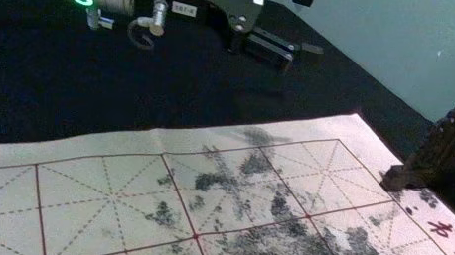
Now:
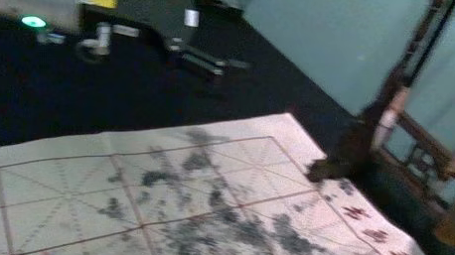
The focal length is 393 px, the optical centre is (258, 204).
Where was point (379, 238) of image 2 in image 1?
out of view
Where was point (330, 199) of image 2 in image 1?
[412, 213]
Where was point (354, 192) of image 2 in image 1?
[439, 206]
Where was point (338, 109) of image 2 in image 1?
[410, 112]
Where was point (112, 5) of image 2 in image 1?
out of view
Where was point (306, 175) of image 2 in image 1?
[381, 183]
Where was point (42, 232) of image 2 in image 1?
[81, 239]
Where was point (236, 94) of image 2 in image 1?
[297, 93]
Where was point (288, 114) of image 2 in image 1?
[357, 115]
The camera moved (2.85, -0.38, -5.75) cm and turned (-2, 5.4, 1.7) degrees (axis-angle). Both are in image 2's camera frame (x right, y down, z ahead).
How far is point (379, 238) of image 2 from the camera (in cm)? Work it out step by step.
Same point in image 1: out of view, so can't triangulate
Depth ≈ 39.8 cm
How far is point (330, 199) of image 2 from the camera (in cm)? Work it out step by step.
Same point in image 1: (412, 213)
Lens distortion: small
Without the rotation = (412, 213) rotated by (2, -5.4, -1.7) degrees = (371, 195)
Disparity in x = 371 − 330 = 41 px
Pixels from centre = 371 − 258 = 113 px
Depth = (focal length × move right − pixels from centre × move ahead) / disparity = (393 × 2.85 − 113 × (-5.75)) / 41 = (1120.05 − (-649.75)) / 41 = 1769.8 / 41 = 43.2 cm
